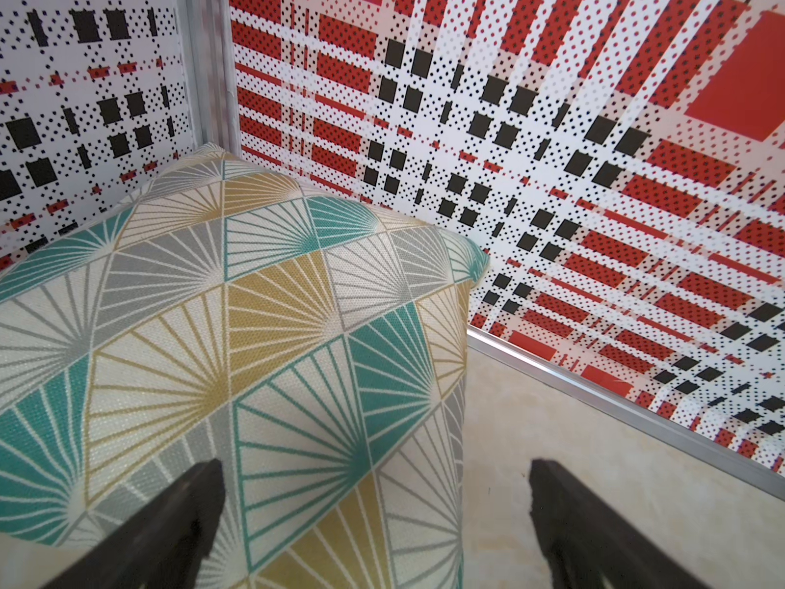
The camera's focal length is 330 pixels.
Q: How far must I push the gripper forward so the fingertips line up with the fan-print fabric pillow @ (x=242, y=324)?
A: 10.5 cm in the pointing direction.
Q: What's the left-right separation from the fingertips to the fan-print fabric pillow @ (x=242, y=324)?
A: 7.8 cm left to line up with the fan-print fabric pillow @ (x=242, y=324).
